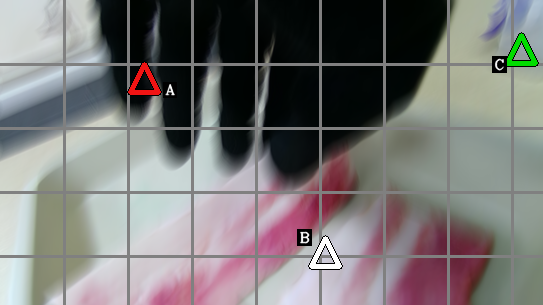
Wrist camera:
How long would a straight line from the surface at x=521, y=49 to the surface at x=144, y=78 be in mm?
~303 millimeters
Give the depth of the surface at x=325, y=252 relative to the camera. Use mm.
121 millimeters, roughly.
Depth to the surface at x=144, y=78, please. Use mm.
117 millimeters from the camera.
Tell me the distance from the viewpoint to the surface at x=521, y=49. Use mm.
The surface at x=521, y=49 sits about 208 millimeters away.
